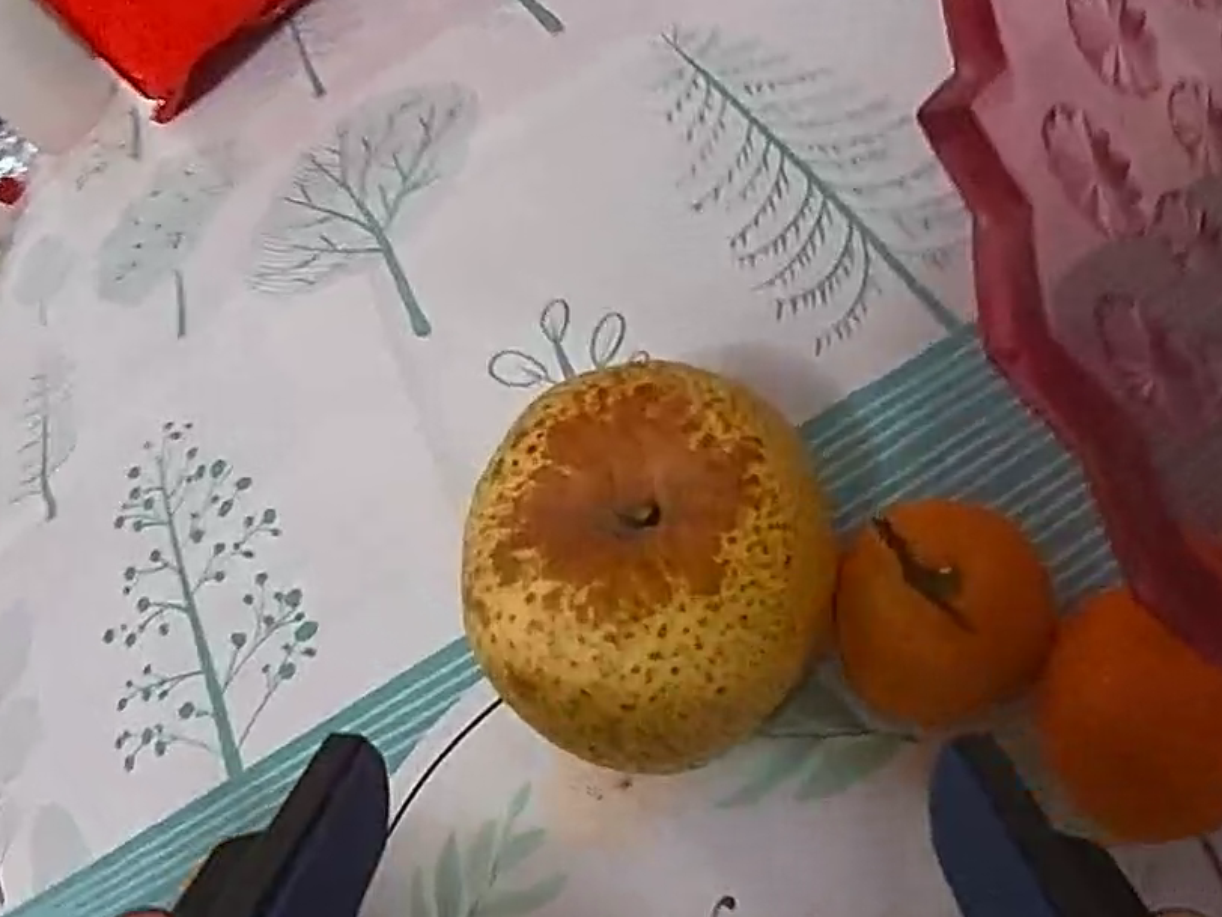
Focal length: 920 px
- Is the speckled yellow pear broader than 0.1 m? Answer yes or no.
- No.
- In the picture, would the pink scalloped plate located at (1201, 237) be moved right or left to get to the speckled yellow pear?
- Left.
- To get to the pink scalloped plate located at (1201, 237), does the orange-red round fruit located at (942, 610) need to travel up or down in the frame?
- Up.
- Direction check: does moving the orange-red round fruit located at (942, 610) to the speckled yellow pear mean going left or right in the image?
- Left.
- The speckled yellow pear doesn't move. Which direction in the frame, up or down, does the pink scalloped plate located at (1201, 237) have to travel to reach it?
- Down.
